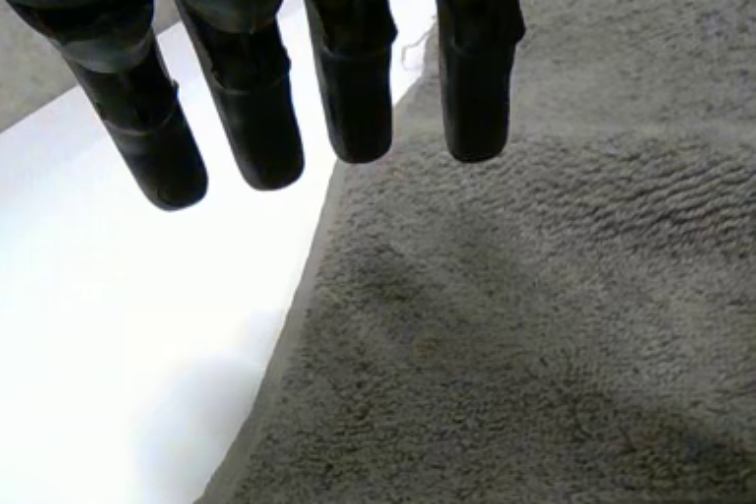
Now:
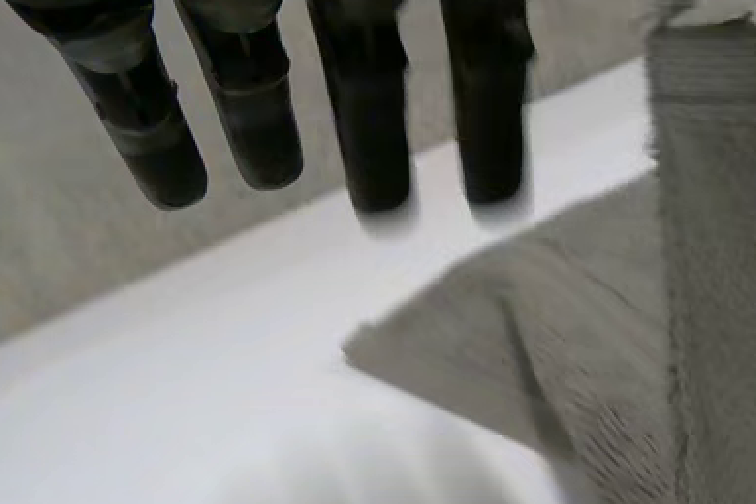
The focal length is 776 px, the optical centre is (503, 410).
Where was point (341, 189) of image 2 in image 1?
out of view
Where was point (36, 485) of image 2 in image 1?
out of view
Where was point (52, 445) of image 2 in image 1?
out of view
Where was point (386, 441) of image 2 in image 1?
out of view
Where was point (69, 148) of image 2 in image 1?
out of view
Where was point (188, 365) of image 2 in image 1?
out of view
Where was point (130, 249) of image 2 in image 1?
out of view
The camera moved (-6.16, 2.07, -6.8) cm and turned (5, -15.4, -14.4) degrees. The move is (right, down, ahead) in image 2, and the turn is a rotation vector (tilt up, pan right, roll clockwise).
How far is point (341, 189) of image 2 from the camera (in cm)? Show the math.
In image 1: out of view, so can't triangulate
Depth ≈ 66.5 cm
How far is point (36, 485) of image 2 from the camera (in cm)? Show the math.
In image 1: out of view, so can't triangulate
Depth ≈ 36.5 cm
